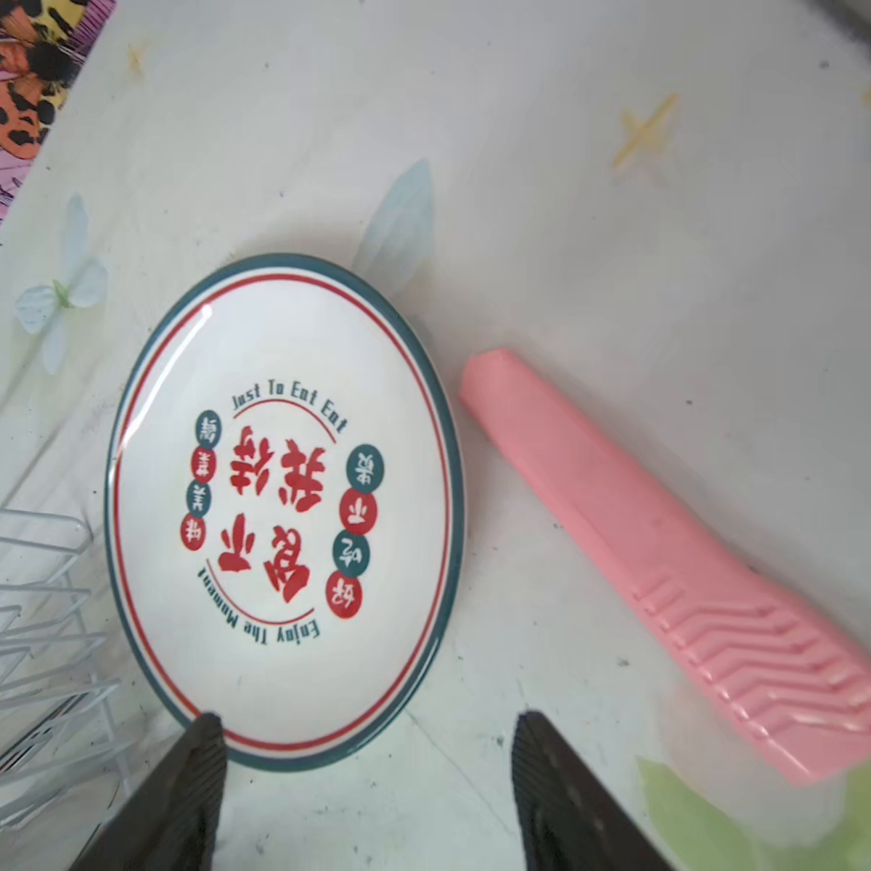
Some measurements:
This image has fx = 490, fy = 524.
To back the gripper away from the pink bar along the image's horizontal axis, should it move left or right? left
The plate seen at (x=287, y=479): move left or right to align with the gripper? right
Vertically in the image, from the pink bar to the plate seen at (x=287, y=479): up or down? up
With respect to the plate seen at (x=287, y=479), where is the pink bar in depth from the camera: closer or farther? closer
